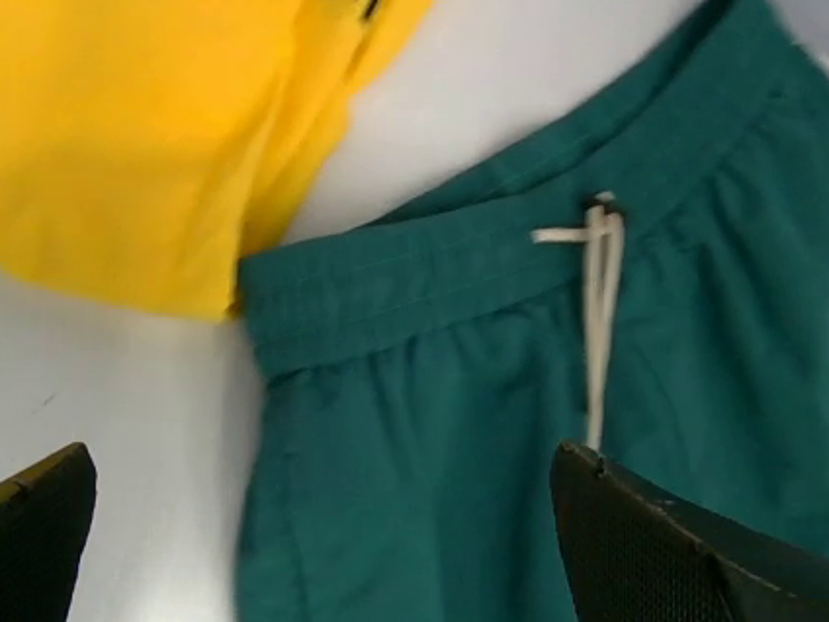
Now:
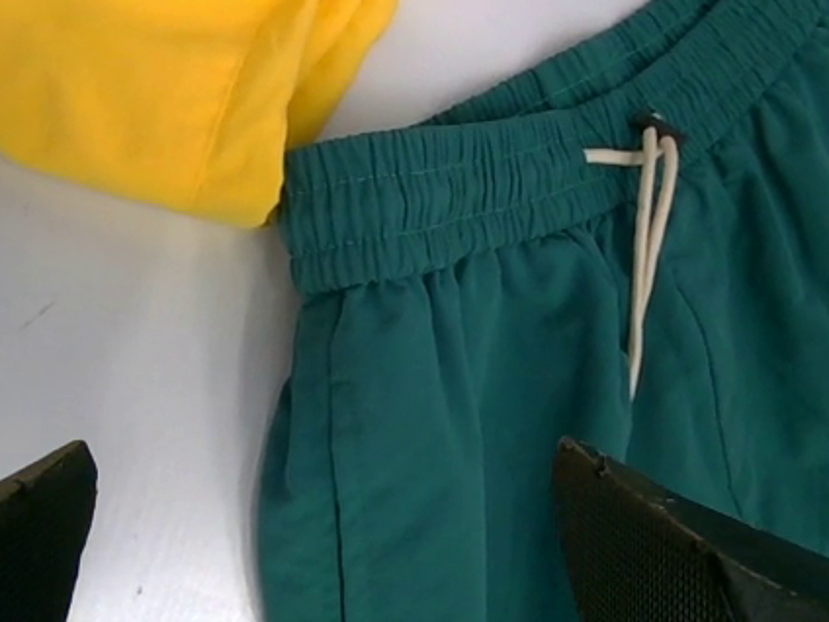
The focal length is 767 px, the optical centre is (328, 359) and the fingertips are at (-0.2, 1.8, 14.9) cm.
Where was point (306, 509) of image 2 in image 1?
[272, 564]
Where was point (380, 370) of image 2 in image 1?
[325, 442]
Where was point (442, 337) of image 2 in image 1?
[387, 410]
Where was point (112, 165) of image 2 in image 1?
[94, 277]
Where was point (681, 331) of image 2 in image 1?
[641, 390]
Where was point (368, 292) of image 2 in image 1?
[313, 374]
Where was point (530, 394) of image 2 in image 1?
[487, 455]
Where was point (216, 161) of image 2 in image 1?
[179, 270]
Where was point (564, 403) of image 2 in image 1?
[520, 463]
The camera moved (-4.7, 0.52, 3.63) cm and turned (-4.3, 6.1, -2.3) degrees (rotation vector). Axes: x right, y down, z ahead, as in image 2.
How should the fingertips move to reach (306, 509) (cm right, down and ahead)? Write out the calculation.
Match in image 1: (272, 564)
Lens distortion: small
With the camera's turn undone = (272, 564) rotated by (4.3, -6.1, 2.3) degrees = (184, 502)
Shift in x = 184 - 306 = -122 px
Pixels from centre = 184 - 328 = -144 px
Depth = (focal length * move right - pixels from centre * move ahead) / shift = (767 * (-4.7) - (-144) * 3.63) / (-122) = (-3604.9 - (-522.72)) / (-122) = -3082.18 / (-122) = 25.3 cm
Right of the camera = (x - centre x) * depth / focal length = (306 - 328) * 25.3 / 767 = -0.7 cm
Down from the camera = (y - centre y) * depth / focal length = (509 - 359) * 25.3 / 767 = 4.9 cm
From the fingertips = (right, down, depth) - fingertips = (-0.7, 4.9, 25.3) - (-0.2, 1.8, 14.9) = (-0.5, 3.1, 10.4) cm
Between the fingers? no
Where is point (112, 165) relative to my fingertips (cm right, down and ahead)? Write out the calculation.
Match in image 1: (94, 277)
Lens distortion: small
With the camera's turn undone = (94, 277) rotated by (4.3, -6.1, 2.3) degrees = (3, 202)
Shift in x = 3 - 112 = -109 px
Pixels from centre = 3 - 328 = -325 px
Depth = (focal length * move right - pixels from centre * move ahead) / shift = (767 * (-4.7) - (-325) * 3.63) / (-109) = (-3604.9 - (-1179.75)) / (-109) = -2425.15 / (-109) = 22.2 cm
Right of the camera = (x - centre x) * depth / focal length = (112 - 328) * 22.2 / 767 = -6.3 cm
Down from the camera = (y - centre y) * depth / focal length = (165 - 359) * 22.2 / 767 = -5.6 cm
From the fingertips = (right, down, depth) - fingertips = (-6.3, -5.6, 22.2) - (-0.2, 1.8, 14.9) = (-6.1, -7.4, 7.3) cm
Between the fingers? no
